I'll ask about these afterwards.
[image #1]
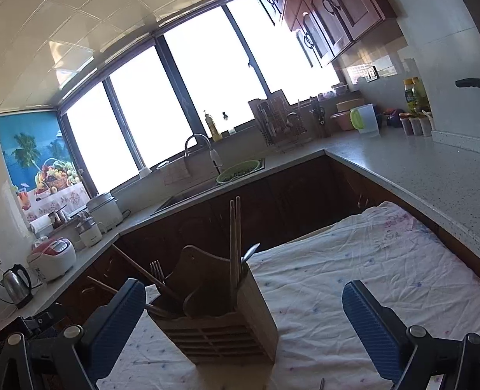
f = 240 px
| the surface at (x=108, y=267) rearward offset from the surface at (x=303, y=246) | 0.76 m. |
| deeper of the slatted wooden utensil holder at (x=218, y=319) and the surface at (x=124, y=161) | The surface at (x=124, y=161). |
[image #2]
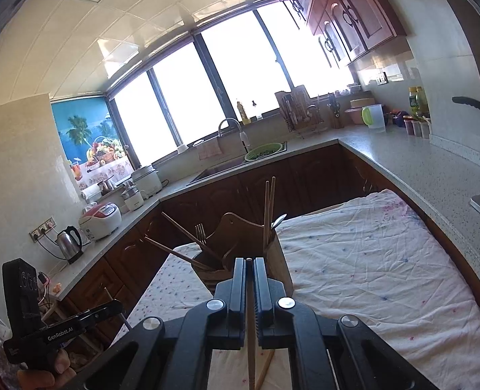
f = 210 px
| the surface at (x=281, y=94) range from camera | 1.52 m. |
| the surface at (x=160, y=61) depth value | 1.84 m. |
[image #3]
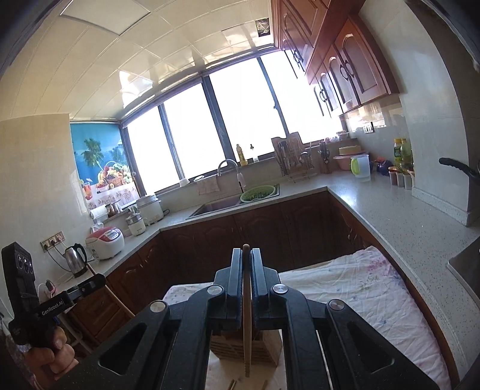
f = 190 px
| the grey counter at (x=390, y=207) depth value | 0.59 m. |
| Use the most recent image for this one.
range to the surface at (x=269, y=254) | 1.41 m. |
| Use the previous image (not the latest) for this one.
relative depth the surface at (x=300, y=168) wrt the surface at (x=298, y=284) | 0.92 m. |
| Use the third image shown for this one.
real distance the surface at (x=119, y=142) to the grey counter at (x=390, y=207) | 2.81 m. |
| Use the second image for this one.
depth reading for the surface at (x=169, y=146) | 2.22 m. |
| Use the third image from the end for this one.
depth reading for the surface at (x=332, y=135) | 1.53 m. |
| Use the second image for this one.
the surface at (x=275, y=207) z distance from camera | 1.44 m. |
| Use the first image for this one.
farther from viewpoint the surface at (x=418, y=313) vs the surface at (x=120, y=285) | The surface at (x=120, y=285). |
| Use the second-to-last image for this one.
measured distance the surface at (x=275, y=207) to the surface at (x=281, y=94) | 0.92 m. |
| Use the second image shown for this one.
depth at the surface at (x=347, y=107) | 1.44 m. |
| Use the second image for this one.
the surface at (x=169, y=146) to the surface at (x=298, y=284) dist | 2.20 m. |
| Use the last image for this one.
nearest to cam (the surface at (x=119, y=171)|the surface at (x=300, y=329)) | The surface at (x=300, y=329). |
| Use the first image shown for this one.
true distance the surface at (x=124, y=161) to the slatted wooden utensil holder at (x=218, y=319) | 2.22 m. |
